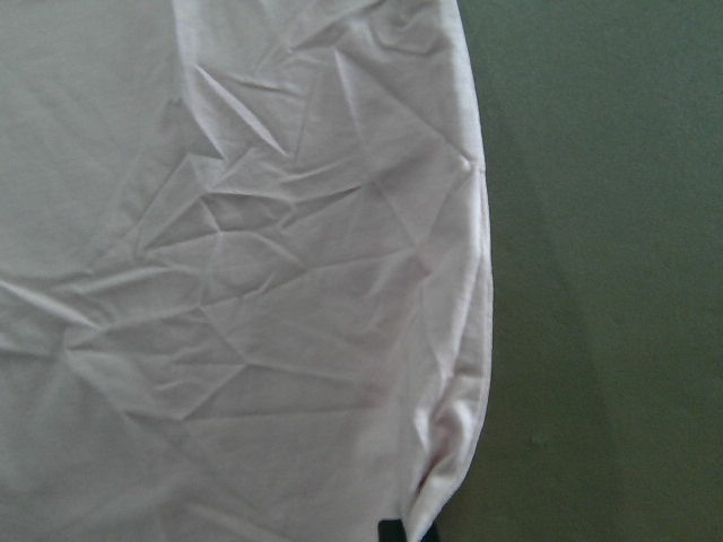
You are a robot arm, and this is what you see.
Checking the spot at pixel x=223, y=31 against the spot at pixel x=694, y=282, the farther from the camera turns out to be the spot at pixel x=223, y=31.
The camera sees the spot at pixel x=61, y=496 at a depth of 7.6 in.
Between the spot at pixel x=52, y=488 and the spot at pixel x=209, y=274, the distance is 3.9 in.
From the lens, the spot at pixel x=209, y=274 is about 7.8 in away.
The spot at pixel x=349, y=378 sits 7.4 in from the camera.
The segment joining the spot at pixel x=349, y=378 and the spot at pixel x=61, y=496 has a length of 4.6 in.
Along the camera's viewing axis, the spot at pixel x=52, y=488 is 7.6 in out.
